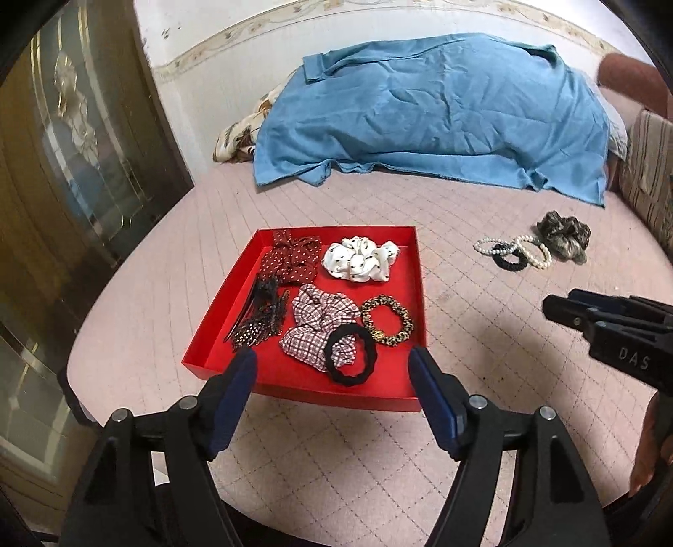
<question>the depth at the rumpled blue cloth seen at (442, 114) in cm? Answer in JSON.</question>
<answer>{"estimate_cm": 44.5}</answer>
<question>how far the black dotted hair clip seen at (261, 320) from the rumpled blue cloth seen at (442, 114)
Measure in cm. Answer in JSON.</question>
<answer>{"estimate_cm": 54.9}</answer>
<question>The red-and-white checked scrunchie seen at (316, 324) is how far from the camera in cm? Answer in JSON.</question>
<answer>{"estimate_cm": 24.7}</answer>
<question>Give me the depth of the dark red polka-dot bow seen at (290, 261). Measure in cm. Answer in JSON.</question>
<answer>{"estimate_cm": 32.7}</answer>
